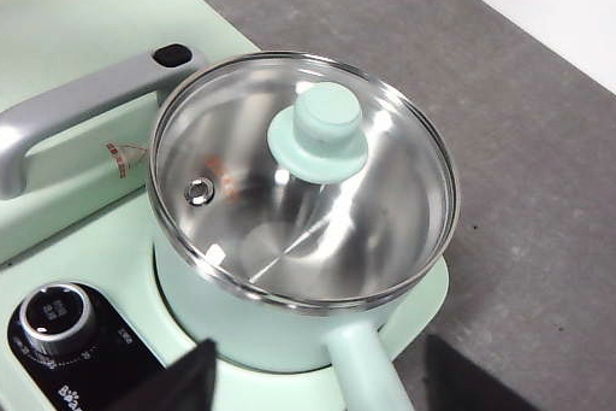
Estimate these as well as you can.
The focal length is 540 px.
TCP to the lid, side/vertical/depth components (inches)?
Left: 0.4 inches, up: 0.2 inches, forward: 5.4 inches.
